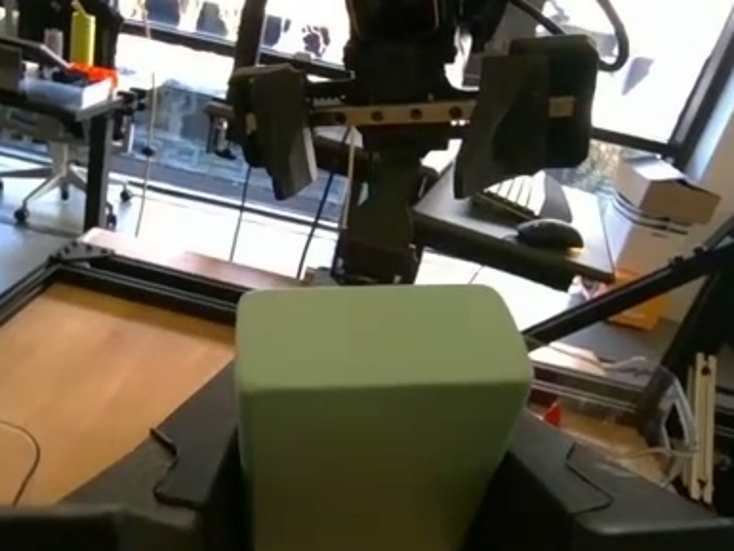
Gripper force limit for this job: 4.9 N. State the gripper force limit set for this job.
4.9 N
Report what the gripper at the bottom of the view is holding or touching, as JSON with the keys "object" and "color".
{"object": "block", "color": "pale green"}
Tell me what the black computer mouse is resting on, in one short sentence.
The black computer mouse is on a dark desk, next to a keyboard.
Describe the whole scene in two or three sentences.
A pale green block is close to the camera, between dark gripper fingers, with a wooden work surface below bordered by a black frame. Behind it is another black robot gripper, along with a desk holding a keyboard and mouse. Bright windows, a wheeled chair base and cardboard boxes are in the background.
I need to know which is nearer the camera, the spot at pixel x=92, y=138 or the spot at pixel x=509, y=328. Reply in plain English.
the spot at pixel x=509, y=328
